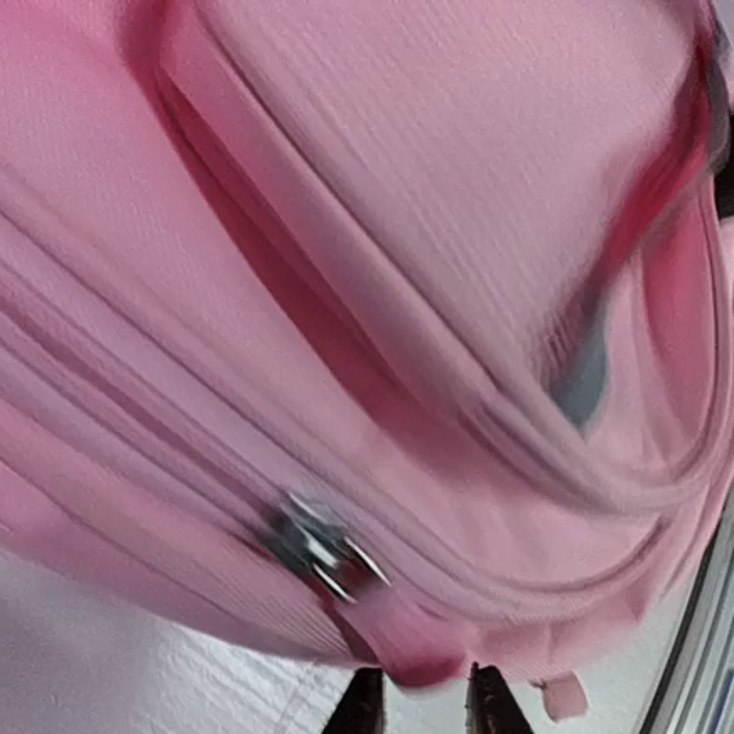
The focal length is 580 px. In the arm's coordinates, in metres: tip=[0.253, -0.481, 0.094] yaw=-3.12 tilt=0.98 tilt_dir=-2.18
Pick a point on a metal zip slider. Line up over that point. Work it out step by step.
Metal zip slider: pixel (323, 544)
Going straight down, the gripper lands at: (354, 664)
Error right in the picture ≈ -0.011 m
Error up in the picture ≈ 0.026 m
Picture right, in the arm's axes = (cos(yaw), sin(yaw)) = (cos(-3.12), sin(-3.12)) = (-1.000, -0.022)
Picture up, in the arm's axes = (-sin(yaw), cos(yaw)) = (0.022, -1.000)
Move = error right × picture right + error up × picture up = -0.011 × (-1.000, -0.022) + 0.026 × (0.022, -1.000) = (0.012, -0.026) m
Target = tip + move = (0.253, -0.481) + (0.012, -0.026) = (0.265, -0.507) m
Distance to move = √(0.012² + (-0.026)²) = 0.029 m
Already lined up (within 0.02 m)? 0.029 ≥ 0.02, so no
